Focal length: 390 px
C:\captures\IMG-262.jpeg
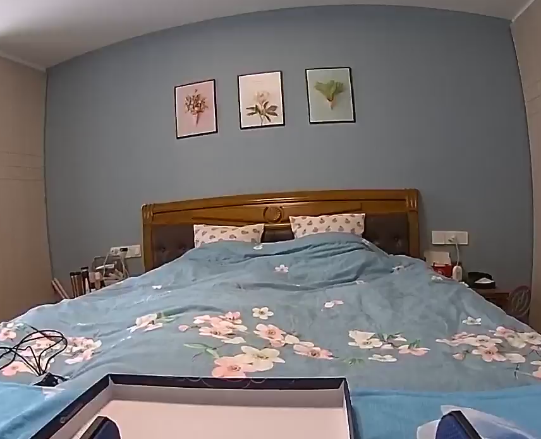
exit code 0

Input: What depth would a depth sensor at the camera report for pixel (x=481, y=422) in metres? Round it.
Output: Approximately 0.3 m.
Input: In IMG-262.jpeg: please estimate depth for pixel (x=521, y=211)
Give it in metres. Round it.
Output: 2.3 m or so.
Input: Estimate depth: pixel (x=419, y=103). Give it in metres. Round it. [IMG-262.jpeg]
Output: The depth is 2.4 m.
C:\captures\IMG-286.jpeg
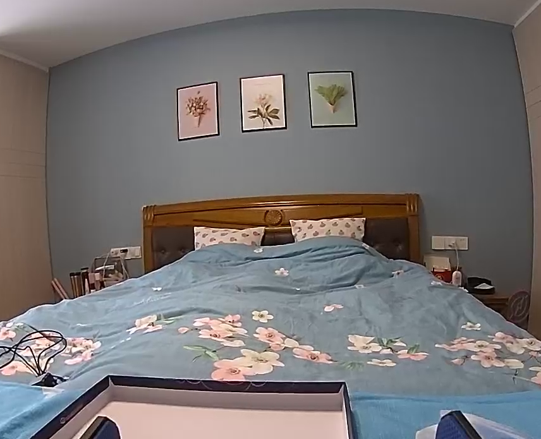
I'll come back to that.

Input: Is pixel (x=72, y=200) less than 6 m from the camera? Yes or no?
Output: yes
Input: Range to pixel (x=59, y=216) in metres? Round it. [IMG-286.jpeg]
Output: About 2.8 m from the camera.
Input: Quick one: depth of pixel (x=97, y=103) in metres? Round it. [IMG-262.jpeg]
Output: Close to 2.7 m.
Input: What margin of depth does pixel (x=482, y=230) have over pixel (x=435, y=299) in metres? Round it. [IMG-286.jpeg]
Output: Something like 1.1 m.
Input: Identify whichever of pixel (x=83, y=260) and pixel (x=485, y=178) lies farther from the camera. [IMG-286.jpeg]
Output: My answer is pixel (x=83, y=260).
